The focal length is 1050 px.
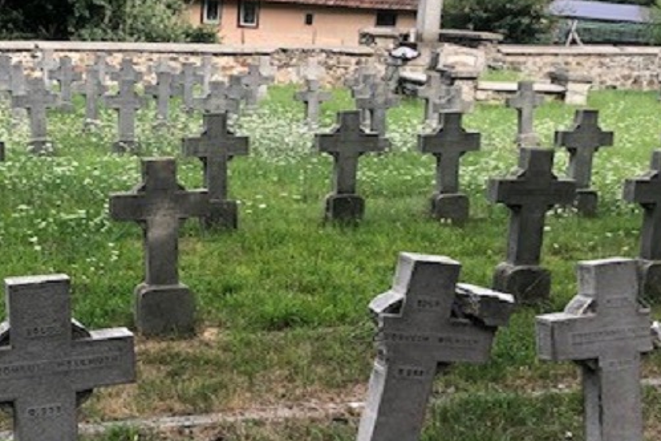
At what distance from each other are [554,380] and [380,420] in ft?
6.10

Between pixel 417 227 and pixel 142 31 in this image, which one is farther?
pixel 142 31

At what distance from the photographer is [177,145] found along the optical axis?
12664 millimetres

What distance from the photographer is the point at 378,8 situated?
3612 centimetres

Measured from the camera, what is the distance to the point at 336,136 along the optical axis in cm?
898

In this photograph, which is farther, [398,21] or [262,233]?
[398,21]

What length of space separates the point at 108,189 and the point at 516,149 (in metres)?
6.19

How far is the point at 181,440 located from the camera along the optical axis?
14.7 ft

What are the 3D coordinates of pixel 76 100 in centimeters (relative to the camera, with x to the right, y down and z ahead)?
(-404, -192, 1638)

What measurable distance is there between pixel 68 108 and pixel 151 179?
8672mm

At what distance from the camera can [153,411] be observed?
4814mm

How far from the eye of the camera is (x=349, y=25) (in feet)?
122

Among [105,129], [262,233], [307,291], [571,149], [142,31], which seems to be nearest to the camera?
[307,291]

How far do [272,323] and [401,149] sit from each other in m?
7.34

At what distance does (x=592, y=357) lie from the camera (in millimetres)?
4136

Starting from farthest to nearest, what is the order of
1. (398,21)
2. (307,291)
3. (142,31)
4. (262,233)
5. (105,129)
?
(398,21), (142,31), (105,129), (262,233), (307,291)

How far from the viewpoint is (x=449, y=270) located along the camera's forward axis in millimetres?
3857

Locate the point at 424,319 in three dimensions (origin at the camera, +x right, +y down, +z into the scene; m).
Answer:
(0.34, 0.36, 3.90)

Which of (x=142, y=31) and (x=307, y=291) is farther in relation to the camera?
(x=142, y=31)

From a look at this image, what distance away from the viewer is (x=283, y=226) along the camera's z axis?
8361 millimetres

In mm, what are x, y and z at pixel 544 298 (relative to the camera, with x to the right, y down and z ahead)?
(1360, 497, 6897)

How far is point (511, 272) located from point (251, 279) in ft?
5.45

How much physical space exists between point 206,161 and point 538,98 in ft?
25.0
